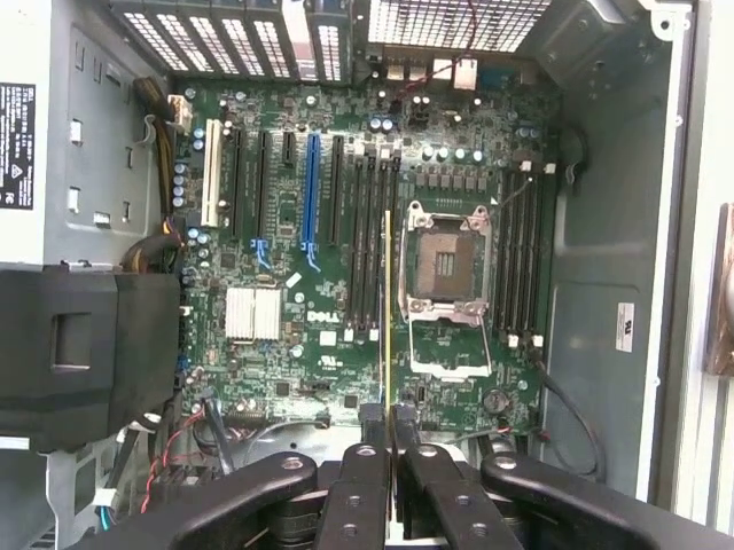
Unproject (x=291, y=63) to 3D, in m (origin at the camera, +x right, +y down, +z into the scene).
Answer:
(-0.056, -0.165, 0.340)

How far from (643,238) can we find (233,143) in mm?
311

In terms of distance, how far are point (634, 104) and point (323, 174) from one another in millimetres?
228

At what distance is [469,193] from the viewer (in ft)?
1.253

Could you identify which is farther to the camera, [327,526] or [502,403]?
[502,403]

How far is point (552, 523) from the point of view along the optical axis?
0.092 meters

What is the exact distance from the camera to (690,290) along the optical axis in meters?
0.233

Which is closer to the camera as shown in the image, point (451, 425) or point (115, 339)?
point (115, 339)

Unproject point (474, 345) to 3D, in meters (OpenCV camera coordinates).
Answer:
(0.093, 0.056, 0.388)

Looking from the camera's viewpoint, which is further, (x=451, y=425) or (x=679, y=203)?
(x=451, y=425)

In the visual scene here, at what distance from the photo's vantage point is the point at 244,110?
376 mm

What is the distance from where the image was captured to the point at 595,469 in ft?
0.972

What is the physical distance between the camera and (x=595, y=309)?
0.316 meters

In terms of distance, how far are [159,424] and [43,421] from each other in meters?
0.101

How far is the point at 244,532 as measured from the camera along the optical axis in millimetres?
90

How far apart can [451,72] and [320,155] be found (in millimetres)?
123

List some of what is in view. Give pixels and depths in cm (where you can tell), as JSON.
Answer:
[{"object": "CPU socket", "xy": [444, 269], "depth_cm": 38.2}, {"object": "motherboard", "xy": [287, 378], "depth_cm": 38.4}, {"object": "black shroud", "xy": [80, 345], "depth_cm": 25.0}, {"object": "gpu", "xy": [389, 299]}]

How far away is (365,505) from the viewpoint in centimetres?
8.2
